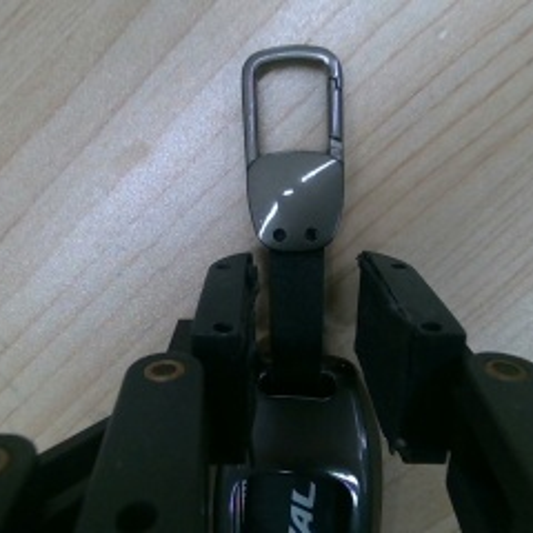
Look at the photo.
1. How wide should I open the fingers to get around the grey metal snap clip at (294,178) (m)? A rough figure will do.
0.02
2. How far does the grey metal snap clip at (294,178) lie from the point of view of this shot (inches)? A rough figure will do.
4
